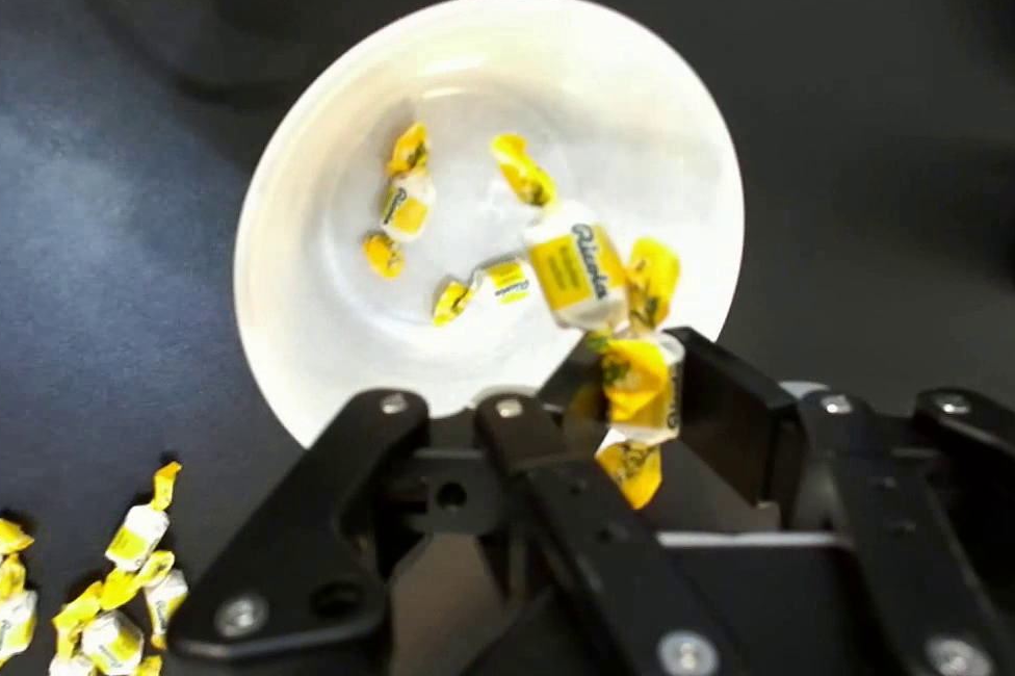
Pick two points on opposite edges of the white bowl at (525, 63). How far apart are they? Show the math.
Physical size: about 15.0 cm
Opposite edges: (235, 270), (725, 126)
Size in the image = sqrt((725 - 235)^2 + (270 - 126)^2) = 511 px
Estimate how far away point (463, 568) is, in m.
0.120
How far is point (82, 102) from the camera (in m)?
0.244
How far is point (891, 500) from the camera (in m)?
0.094
